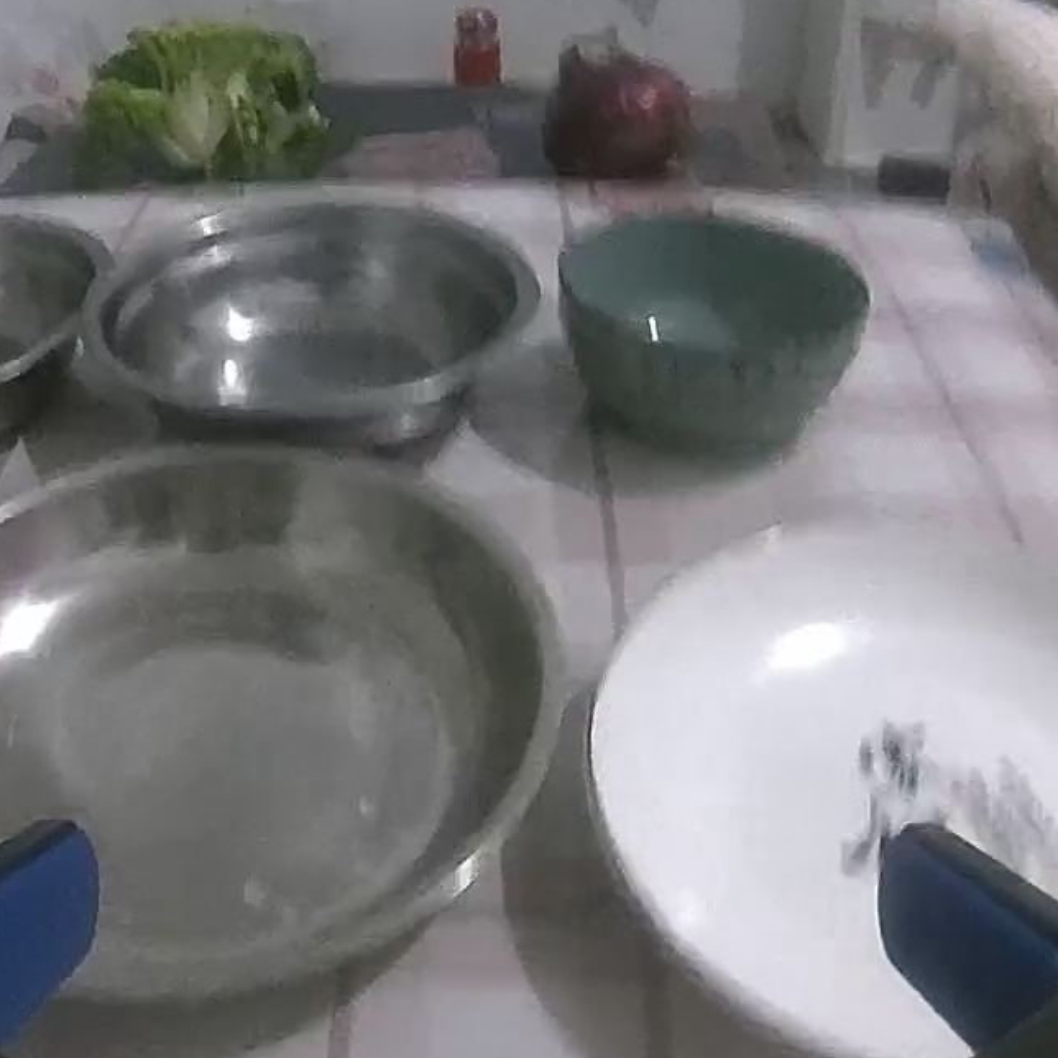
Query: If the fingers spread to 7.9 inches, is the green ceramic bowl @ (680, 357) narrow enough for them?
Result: yes
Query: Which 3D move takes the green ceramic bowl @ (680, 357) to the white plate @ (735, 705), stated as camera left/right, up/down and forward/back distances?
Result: 0.1 inches right; 4.2 inches down; 3.1 inches back
